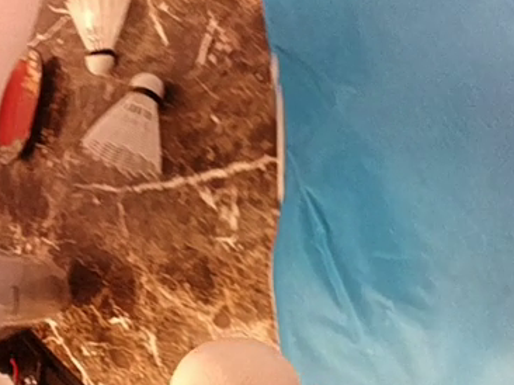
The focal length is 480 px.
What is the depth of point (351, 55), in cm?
24.2
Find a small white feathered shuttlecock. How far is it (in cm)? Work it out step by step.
Pixel: (122, 141)
Edge pixels: (96, 123), (159, 125)
Apparent span = √((159 - 96)² + (125 - 123)²) = 63 px
Real span ≈ 4.9 cm
Depth = focal length · real span / apparent span = 480 · 4.9 / 63 = 37.3 cm
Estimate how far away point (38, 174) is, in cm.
54.3
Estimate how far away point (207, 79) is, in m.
0.35
